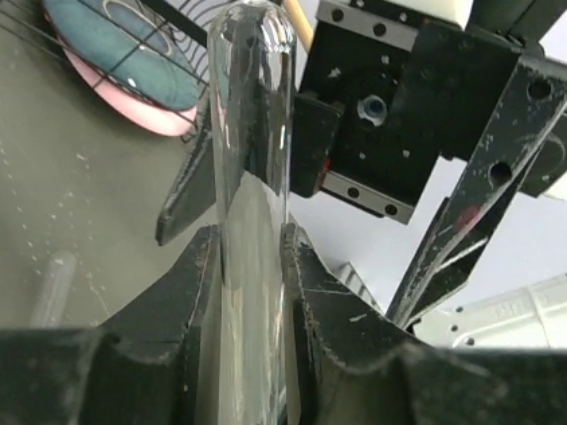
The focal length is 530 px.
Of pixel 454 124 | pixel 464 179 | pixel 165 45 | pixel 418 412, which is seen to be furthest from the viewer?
pixel 165 45

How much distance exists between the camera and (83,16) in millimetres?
510

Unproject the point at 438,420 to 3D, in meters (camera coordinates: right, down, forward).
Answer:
(0.009, 0.012, 0.032)

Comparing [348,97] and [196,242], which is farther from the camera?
[348,97]

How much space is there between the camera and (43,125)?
46.7 centimetres

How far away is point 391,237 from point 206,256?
0.753 metres

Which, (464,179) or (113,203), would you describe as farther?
(113,203)

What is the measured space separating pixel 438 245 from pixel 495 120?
51mm

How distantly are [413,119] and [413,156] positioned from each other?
0.020 m

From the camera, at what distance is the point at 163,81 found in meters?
0.552

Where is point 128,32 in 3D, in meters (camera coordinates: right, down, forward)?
(-0.158, -0.182, 0.511)

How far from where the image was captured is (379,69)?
0.237 meters

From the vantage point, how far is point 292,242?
128 millimetres

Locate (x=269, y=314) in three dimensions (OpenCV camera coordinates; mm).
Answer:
(-4, 24, 129)

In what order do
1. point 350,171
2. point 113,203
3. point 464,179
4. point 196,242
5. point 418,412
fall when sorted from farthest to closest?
point 113,203 → point 350,171 → point 464,179 → point 196,242 → point 418,412

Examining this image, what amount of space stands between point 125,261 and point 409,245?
1.639ft

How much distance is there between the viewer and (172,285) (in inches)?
3.88

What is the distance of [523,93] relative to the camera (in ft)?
0.633

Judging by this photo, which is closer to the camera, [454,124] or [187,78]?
[454,124]

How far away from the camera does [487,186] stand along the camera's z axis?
19.8 centimetres

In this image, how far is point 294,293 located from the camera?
0.100m

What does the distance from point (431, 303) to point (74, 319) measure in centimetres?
28.9

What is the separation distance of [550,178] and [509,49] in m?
0.143
